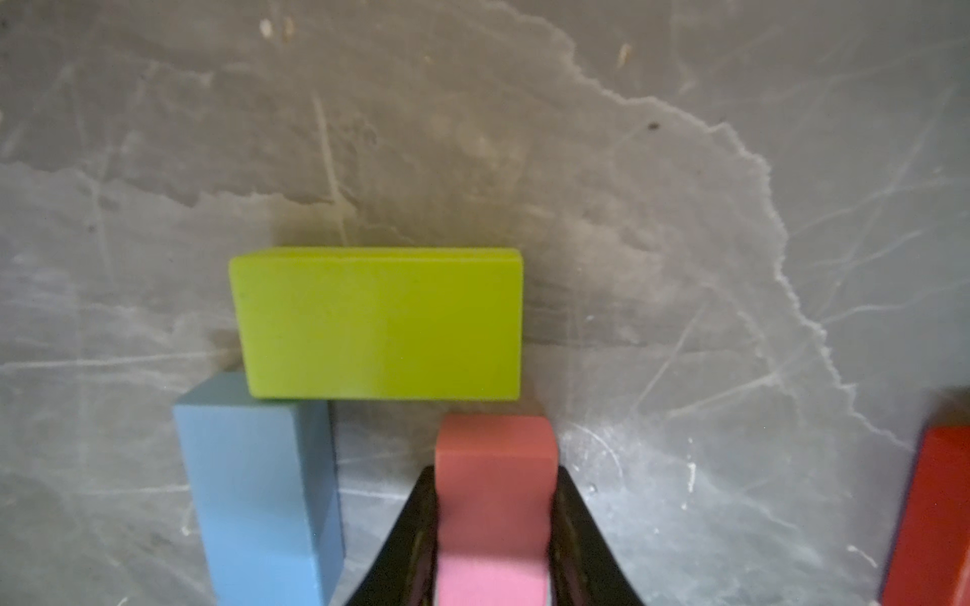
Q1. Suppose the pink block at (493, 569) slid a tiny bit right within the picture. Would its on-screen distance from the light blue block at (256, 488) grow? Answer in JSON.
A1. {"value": "yes"}

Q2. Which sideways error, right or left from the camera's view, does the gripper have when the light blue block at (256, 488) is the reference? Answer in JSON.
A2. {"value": "right"}

